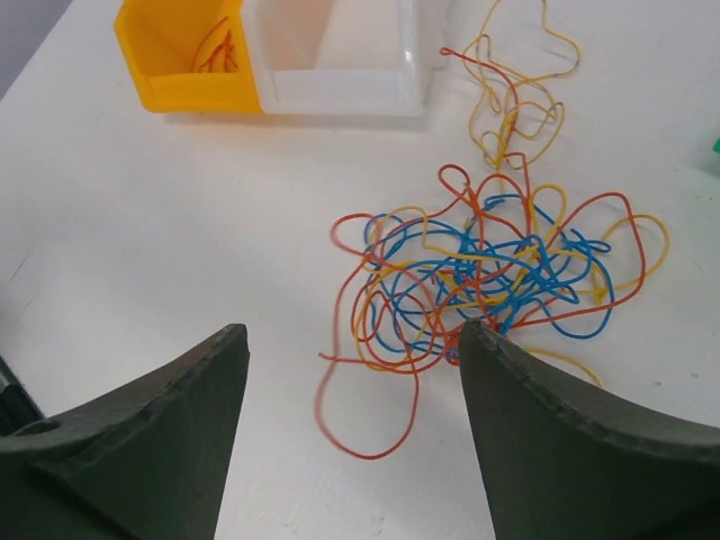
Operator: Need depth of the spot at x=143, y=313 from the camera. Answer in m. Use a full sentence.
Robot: The spot at x=143, y=313 has a depth from the camera of 0.370 m.
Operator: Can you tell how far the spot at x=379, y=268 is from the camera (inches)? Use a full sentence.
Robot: Looking through the camera, the spot at x=379, y=268 is about 12.1 in away.
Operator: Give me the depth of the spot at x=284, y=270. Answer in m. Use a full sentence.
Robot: The z-distance from the camera to the spot at x=284, y=270 is 0.335 m.
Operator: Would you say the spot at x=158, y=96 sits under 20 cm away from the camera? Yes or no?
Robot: No
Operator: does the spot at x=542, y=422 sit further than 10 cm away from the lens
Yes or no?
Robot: No
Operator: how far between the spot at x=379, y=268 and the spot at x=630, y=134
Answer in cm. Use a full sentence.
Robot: Going straight from the spot at x=379, y=268 to the spot at x=630, y=134 covers 16.6 cm.
